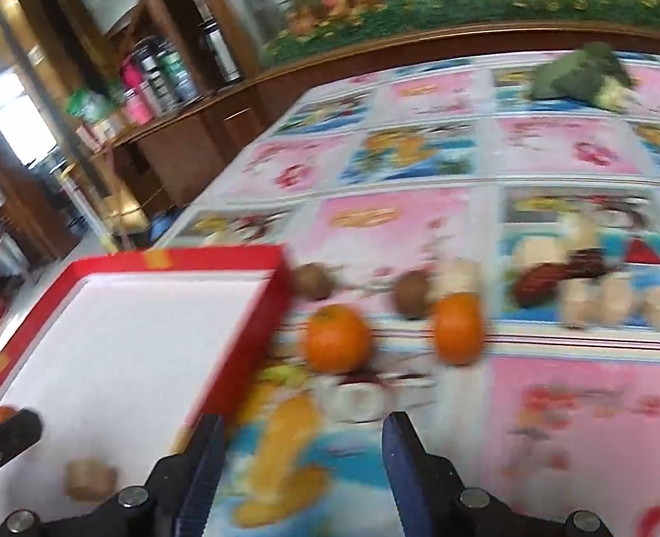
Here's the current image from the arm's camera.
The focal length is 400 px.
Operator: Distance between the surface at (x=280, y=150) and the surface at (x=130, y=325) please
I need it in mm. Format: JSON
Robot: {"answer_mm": 284}
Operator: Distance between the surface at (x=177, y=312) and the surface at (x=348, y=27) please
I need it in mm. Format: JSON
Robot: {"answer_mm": 1271}
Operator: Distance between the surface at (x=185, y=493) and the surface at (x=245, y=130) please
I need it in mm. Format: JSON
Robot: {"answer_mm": 1542}
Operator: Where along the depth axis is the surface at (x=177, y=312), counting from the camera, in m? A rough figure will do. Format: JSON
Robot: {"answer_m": 0.26}
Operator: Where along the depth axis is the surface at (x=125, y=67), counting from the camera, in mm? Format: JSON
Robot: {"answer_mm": 1612}
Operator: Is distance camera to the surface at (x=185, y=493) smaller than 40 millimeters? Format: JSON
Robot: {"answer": false}
